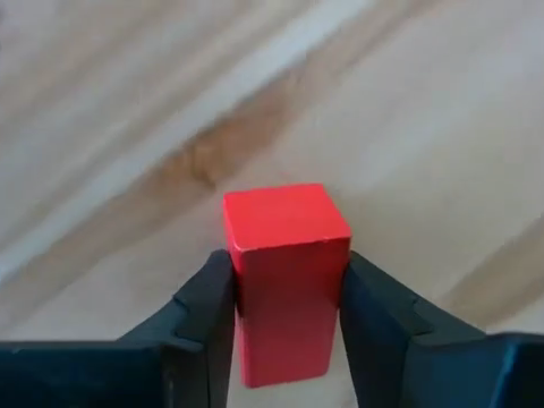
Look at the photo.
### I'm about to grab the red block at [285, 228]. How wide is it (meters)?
0.027 meters

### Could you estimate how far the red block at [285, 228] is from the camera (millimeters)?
92 millimeters

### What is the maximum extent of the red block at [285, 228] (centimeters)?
6.0 centimeters

